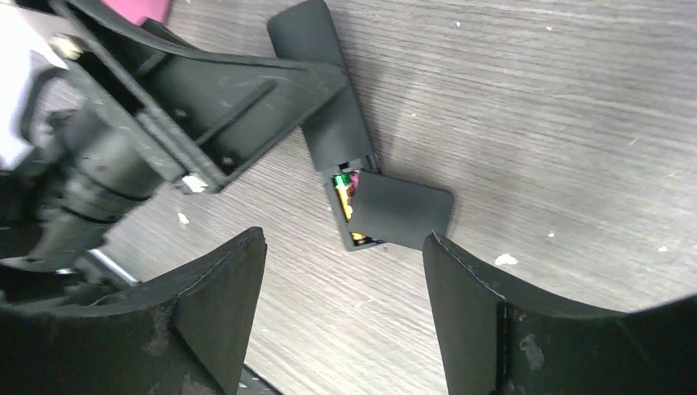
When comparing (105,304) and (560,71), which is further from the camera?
(560,71)

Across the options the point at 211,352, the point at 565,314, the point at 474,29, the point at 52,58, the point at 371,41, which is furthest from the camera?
the point at 371,41

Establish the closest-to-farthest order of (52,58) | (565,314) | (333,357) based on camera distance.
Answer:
(565,314) < (52,58) < (333,357)

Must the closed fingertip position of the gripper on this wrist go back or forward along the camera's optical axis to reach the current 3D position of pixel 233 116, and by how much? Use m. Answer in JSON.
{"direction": "forward", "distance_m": 0.020}

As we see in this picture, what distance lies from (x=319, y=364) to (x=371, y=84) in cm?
21.1

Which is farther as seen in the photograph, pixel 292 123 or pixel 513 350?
pixel 292 123

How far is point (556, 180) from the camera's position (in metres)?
0.179

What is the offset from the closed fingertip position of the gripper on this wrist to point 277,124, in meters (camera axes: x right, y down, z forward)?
(-0.034, -0.054, 0.029)

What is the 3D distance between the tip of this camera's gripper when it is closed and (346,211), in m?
0.080

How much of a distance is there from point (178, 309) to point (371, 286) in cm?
17.9

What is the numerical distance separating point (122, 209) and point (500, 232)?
0.700 ft

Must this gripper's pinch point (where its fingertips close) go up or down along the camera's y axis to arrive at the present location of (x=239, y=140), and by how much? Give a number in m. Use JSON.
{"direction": "up", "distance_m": 0.046}

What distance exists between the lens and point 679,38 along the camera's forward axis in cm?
14.9

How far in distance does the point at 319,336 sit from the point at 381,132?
161mm

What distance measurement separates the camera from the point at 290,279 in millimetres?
278

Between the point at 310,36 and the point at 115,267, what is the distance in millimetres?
367

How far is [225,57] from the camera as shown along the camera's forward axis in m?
0.162

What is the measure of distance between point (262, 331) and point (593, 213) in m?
0.257

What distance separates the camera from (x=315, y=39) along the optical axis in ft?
0.670

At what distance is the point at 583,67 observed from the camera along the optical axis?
16.6 centimetres

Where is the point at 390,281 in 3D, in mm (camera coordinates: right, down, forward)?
(26, 54, 235)

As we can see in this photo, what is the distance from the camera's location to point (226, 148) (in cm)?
17.5

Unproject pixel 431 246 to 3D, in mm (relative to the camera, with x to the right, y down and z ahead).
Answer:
(31, 18, 134)

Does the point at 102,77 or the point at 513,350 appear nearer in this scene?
the point at 513,350

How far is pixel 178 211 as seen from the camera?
33.6cm

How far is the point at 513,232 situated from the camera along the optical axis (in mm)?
193

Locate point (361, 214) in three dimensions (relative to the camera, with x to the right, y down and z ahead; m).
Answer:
(0.006, 0.009, 0.215)
